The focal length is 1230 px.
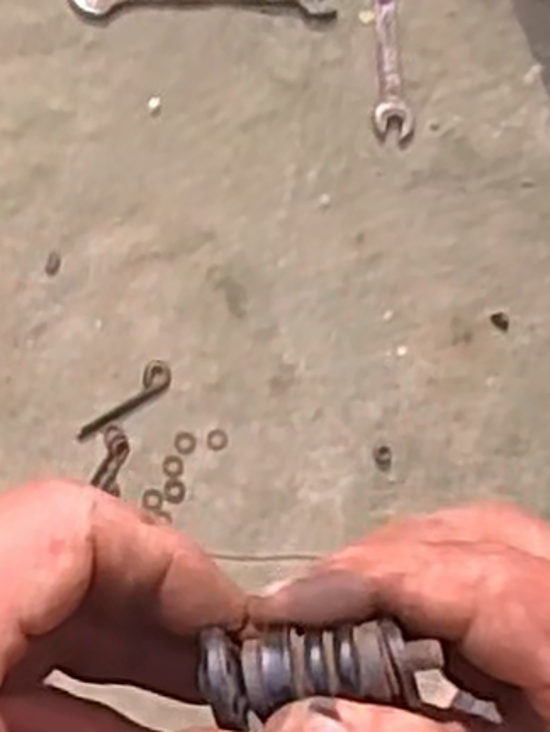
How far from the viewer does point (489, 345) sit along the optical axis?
723 millimetres

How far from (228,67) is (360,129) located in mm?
83

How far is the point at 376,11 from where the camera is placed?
28.07 inches

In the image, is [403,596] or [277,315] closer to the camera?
[403,596]

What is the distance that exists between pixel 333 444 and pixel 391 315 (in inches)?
3.17

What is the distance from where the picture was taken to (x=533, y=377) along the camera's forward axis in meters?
0.73

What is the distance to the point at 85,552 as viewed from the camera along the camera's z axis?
0.22 m

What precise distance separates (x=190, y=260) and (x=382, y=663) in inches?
18.69

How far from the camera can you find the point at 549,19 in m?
0.74

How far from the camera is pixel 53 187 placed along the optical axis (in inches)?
26.45

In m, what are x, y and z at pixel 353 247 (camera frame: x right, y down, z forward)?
(0.044, -0.067, 0.707)

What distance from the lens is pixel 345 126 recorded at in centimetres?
70.8

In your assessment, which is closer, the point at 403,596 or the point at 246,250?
the point at 403,596

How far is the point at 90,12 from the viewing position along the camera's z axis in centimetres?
67.6

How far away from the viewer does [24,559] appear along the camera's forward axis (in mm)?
214

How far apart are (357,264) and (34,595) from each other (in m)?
0.51

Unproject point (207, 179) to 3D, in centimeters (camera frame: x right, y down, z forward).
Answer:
(-3.8, -10.4, 68.9)

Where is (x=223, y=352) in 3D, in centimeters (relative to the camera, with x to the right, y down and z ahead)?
(-2.9, -0.8, 69.0)

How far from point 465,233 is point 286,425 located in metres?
0.15

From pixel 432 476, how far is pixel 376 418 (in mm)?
46
